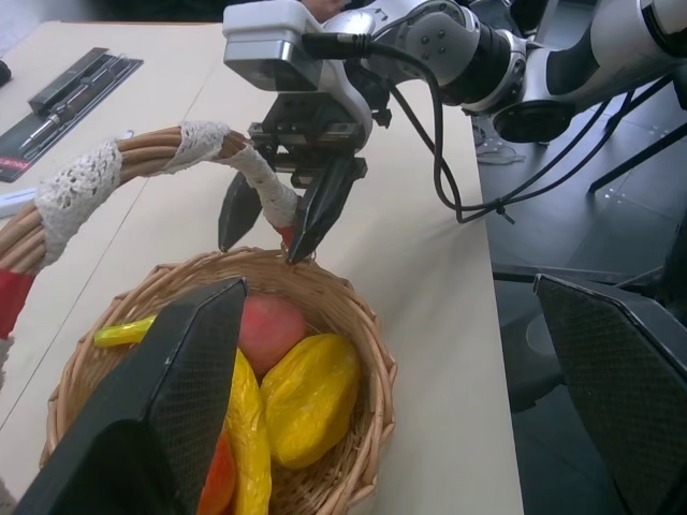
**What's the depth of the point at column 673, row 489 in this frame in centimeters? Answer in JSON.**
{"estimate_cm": 6.1}

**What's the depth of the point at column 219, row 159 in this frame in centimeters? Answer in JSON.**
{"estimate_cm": 16.0}

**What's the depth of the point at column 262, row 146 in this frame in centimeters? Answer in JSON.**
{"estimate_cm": 25.5}

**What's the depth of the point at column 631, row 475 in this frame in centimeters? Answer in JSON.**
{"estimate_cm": 6.9}

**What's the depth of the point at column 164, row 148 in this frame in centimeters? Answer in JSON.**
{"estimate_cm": 13.5}

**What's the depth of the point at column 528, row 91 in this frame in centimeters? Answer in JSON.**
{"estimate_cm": 32.2}

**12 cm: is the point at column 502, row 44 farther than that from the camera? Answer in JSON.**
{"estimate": true}

